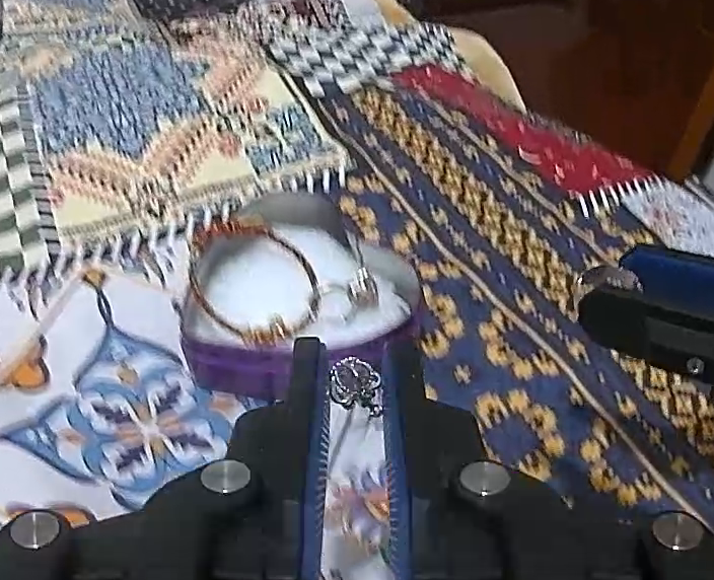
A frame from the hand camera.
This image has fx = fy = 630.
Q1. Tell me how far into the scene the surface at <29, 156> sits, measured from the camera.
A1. I'd say 12.6 inches.

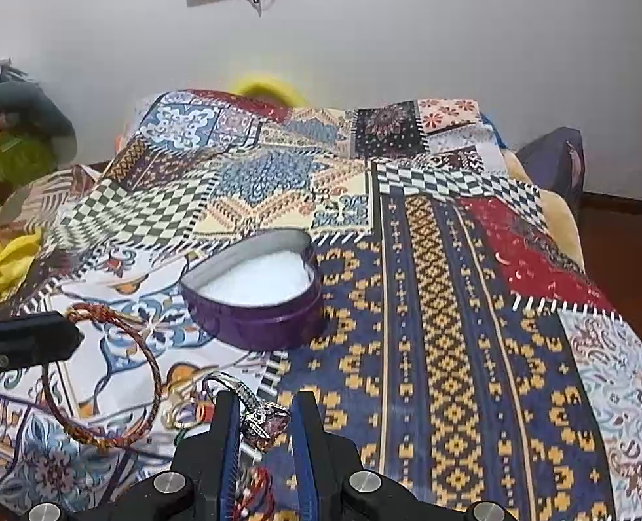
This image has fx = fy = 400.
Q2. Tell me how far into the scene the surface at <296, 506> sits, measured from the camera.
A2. I'd say 6.2 inches.

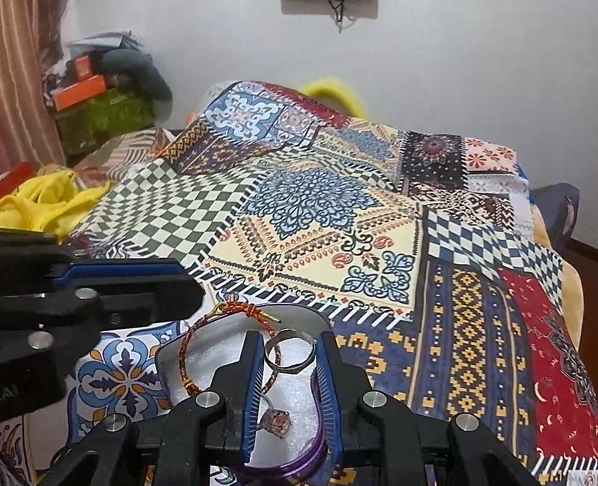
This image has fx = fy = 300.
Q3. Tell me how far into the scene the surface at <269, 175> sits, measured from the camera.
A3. I'd say 13.3 inches.

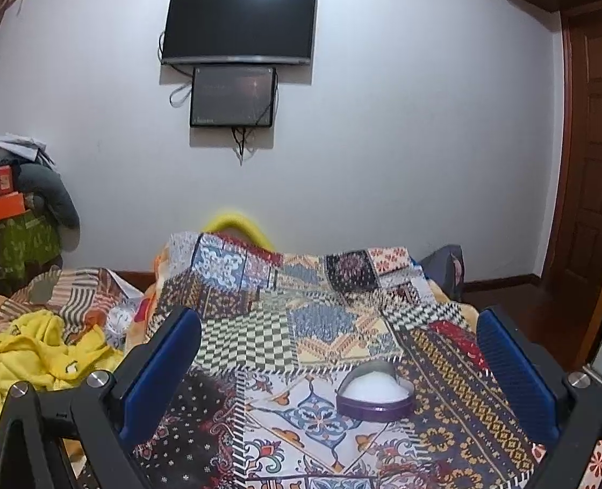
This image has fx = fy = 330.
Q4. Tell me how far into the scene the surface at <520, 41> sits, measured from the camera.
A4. I'd say 57.4 inches.

